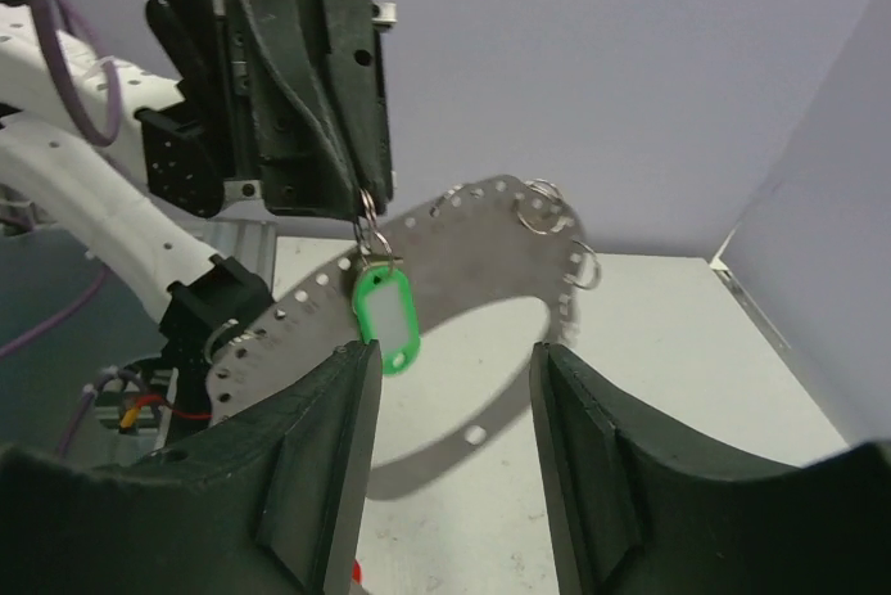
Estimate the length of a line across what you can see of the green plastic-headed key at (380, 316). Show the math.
Real size ≈ 2.2 cm
Opposite edges: (357, 323), (415, 307)
Apparent size = √((415 - 357)² + (323 - 307)²) = 60 px
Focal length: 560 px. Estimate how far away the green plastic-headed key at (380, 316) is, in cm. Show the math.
Distance = focal length × real size / apparent size = 560 × 2.2 / 60 = 20.5 cm
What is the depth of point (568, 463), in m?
0.104
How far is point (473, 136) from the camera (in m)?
0.745
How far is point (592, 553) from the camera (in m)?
0.085
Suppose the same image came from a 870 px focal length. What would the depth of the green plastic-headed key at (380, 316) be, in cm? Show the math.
Distance = focal length × real size / apparent size = 870 × 2.2 / 60 = 31.9 cm
